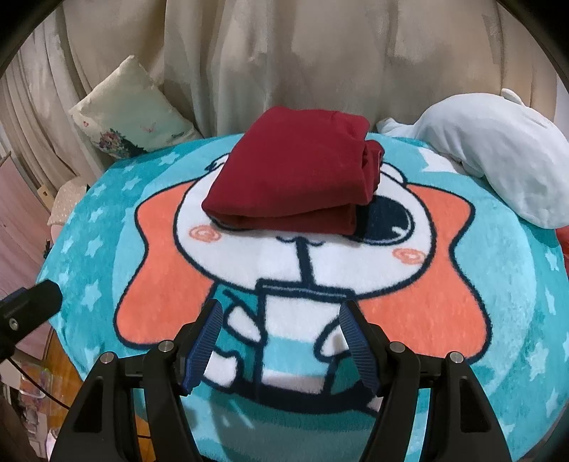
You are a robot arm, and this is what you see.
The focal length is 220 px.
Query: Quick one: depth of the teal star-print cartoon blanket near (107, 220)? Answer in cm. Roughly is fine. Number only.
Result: 33
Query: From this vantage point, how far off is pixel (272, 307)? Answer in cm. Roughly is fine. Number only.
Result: 20
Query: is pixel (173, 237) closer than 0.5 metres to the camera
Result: yep
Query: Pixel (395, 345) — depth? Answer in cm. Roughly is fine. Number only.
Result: 7
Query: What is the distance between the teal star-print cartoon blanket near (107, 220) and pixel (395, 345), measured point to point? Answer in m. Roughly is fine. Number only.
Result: 0.48
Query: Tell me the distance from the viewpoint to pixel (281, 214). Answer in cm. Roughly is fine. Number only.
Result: 21
